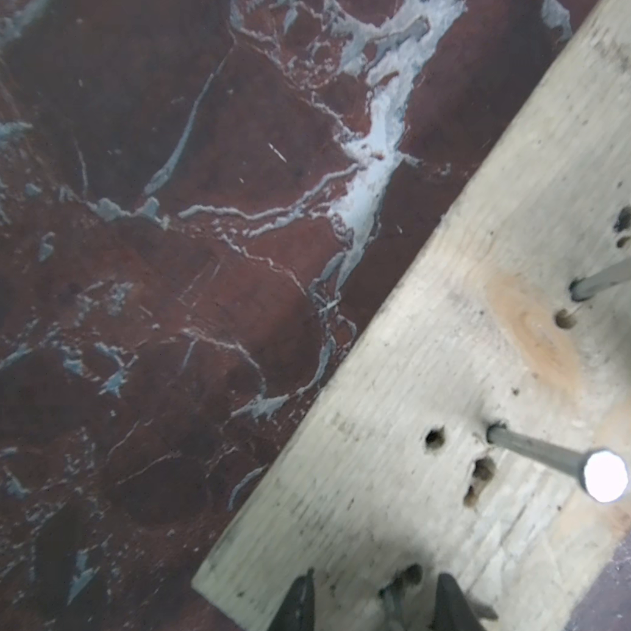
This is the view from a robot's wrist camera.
Q: Forward gap along the approach axis between gripper tips and the wooden block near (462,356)? Roughly is fine.
A: About 1 in
Q: Is the gripper's aim off the wooden block by no more than 0.9 in? (Y/N)
A: N
